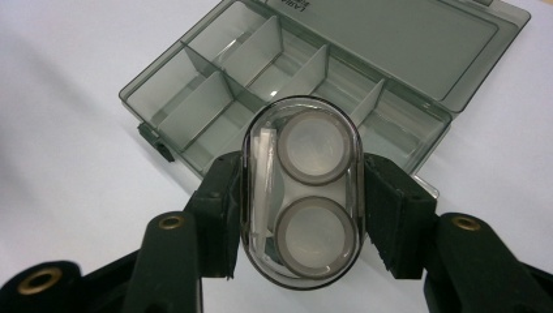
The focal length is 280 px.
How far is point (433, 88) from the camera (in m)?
0.216
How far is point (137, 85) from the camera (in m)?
0.215
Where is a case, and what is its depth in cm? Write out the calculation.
Position in the image: (397, 58)
Edges: (124, 88), (478, 88)
Size in the image = 478 - 124 = 354 px
Real size ≈ 26.6 cm
Depth = focal length * real size / size in the image = 280 * 26.6 / 354 = 21.0 cm
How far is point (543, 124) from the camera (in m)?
0.206
